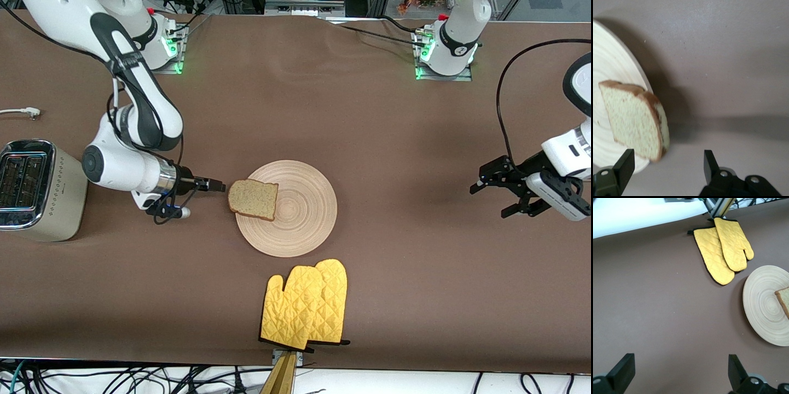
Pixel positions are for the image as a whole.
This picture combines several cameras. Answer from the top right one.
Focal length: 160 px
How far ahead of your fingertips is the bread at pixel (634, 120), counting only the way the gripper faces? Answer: 5.5 centimeters
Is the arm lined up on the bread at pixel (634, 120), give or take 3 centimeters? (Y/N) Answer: N
